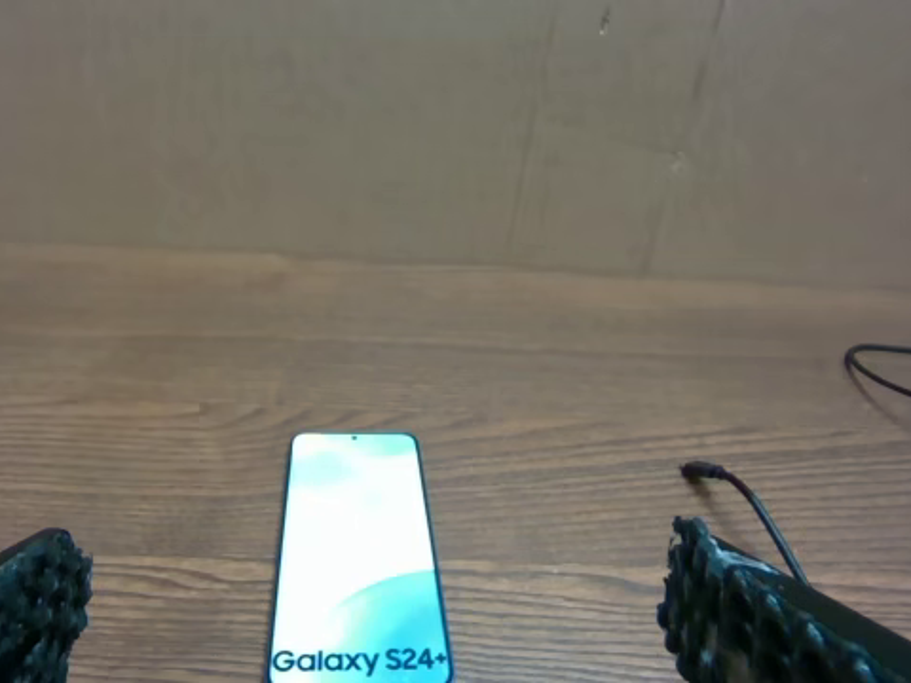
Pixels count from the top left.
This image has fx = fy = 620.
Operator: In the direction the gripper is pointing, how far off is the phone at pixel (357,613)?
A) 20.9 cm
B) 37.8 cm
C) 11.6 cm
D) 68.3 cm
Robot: C
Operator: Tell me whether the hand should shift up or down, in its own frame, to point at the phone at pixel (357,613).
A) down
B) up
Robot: A
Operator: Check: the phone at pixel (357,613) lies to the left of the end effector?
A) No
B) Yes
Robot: B
